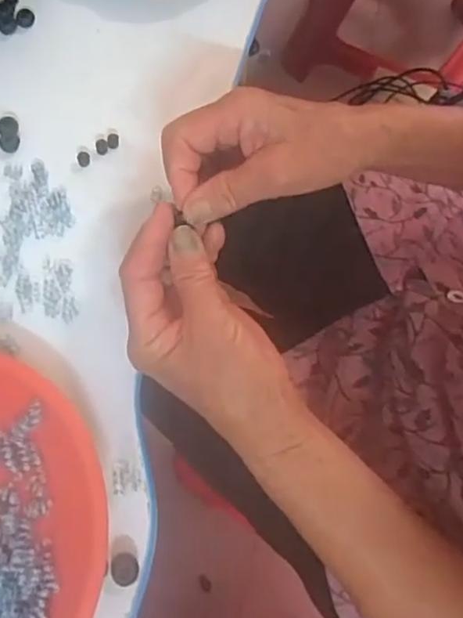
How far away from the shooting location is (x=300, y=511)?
349 mm

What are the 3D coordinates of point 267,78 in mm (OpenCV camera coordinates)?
(74, -462, 1102)

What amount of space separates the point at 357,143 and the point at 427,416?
0.183 m

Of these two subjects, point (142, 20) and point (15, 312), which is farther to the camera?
point (142, 20)

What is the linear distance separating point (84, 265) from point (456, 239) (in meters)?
0.291

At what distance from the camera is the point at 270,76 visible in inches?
43.27

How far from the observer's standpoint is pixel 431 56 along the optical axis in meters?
1.358

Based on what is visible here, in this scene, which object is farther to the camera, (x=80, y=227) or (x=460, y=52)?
(x=460, y=52)

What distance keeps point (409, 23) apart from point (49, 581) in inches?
53.40

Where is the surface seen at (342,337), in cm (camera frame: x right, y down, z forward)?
(8.2, 1.5, 48.1)

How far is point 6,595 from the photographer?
1.114ft

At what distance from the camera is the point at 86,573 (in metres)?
0.364

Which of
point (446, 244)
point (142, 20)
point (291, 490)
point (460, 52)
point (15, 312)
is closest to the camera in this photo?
point (291, 490)

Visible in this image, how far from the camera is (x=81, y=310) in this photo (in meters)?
0.395

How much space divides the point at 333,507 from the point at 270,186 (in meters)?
0.171

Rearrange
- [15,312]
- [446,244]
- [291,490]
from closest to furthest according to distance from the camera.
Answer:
[291,490], [15,312], [446,244]

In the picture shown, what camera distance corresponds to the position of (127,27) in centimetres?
43.7

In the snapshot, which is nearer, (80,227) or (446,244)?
(80,227)

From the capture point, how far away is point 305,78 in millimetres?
1117

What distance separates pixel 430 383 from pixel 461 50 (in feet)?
2.594

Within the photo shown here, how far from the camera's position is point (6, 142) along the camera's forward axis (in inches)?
15.73

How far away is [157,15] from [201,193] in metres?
0.207

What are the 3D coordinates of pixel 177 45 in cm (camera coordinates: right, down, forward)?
(-4.3, -21.9, 44.0)
